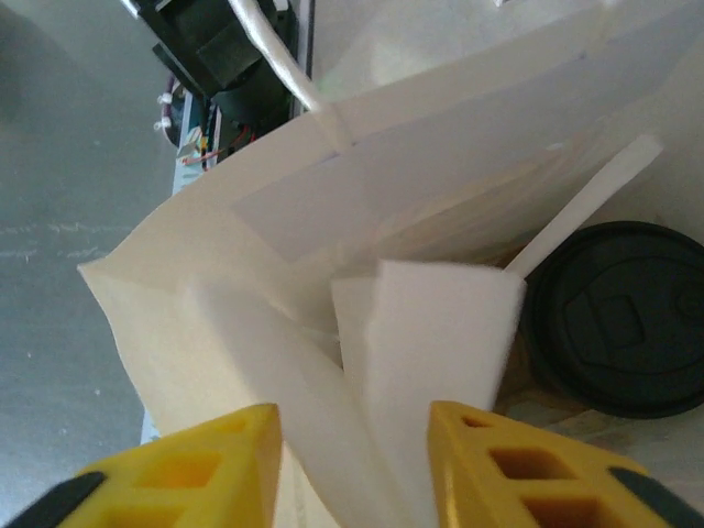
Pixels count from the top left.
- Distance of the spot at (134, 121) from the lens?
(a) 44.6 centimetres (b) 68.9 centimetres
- a
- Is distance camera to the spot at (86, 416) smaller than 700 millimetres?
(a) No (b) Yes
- b
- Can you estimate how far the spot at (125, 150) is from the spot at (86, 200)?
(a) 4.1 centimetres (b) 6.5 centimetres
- b
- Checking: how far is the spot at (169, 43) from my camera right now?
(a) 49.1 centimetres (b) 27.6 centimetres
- b
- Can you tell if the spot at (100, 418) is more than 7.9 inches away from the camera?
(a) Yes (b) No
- a
